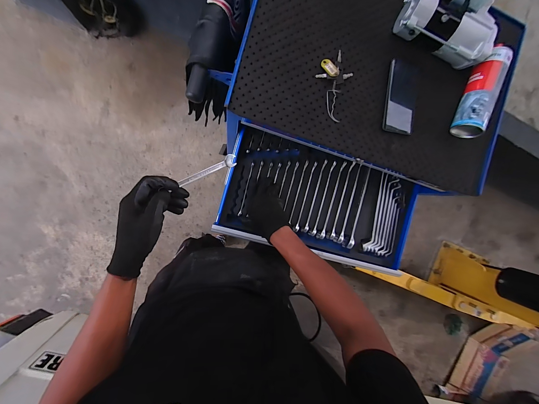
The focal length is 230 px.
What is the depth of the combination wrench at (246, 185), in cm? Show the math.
Edge pixels: (254, 161), (238, 216)
True span across the line of sight ≈ 16.2 cm
Apparent span = √((254 − 238)² + (216 − 161)²) = 57 px
Distance from the camera = focal length × true span / apparent span = 230 × 16.2 / 57 = 65.4 cm
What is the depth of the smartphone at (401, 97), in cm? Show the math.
Edge pixels: (406, 62), (396, 133)
True span across the line of sight ≈ 16.7 cm
Apparent span = √((406 − 396)² + (133 − 62)²) = 72 px
Distance from the camera = focal length × true span / apparent span = 230 × 16.7 / 72 = 53.3 cm
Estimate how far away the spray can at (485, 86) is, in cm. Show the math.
Edge pixels: (499, 44), (464, 138)
True span across the line of sight ≈ 23.9 cm
Apparent span = √((499 − 464)² + (138 − 44)²) = 100 px
Distance from the camera = focal length × true span / apparent span = 230 × 23.9 / 100 = 55.0 cm
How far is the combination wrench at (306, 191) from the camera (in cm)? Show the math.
Edge pixels: (316, 161), (295, 232)
True span across the line of sight ≈ 21.8 cm
Apparent span = √((316 − 295)² + (232 − 161)²) = 74 px
Distance from the camera = focal length × true span / apparent span = 230 × 21.8 / 74 = 67.8 cm
